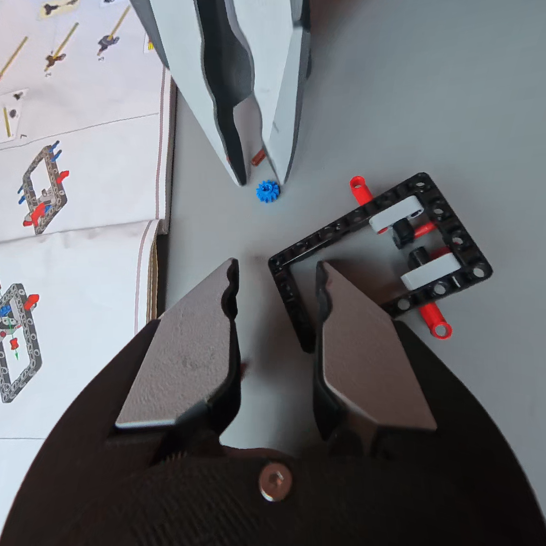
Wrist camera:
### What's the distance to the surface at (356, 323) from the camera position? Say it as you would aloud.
Nine centimetres

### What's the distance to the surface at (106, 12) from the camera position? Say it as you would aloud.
Twenty-six centimetres

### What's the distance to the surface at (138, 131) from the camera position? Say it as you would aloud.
Twenty-one centimetres

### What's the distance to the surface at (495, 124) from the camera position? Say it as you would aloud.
Sixteen centimetres

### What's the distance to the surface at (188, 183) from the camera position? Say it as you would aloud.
Nineteen centimetres

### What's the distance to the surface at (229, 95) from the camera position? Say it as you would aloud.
Sixteen centimetres

